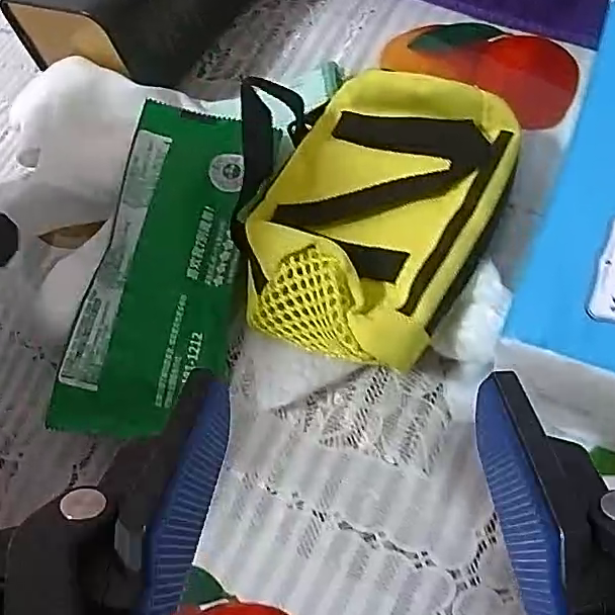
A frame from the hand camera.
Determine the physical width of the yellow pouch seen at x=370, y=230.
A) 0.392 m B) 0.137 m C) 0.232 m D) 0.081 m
D
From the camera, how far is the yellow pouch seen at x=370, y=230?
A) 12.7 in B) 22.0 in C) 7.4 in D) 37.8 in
C
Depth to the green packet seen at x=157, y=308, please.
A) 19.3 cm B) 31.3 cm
A
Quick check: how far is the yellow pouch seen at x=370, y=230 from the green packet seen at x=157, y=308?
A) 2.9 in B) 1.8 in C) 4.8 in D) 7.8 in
A
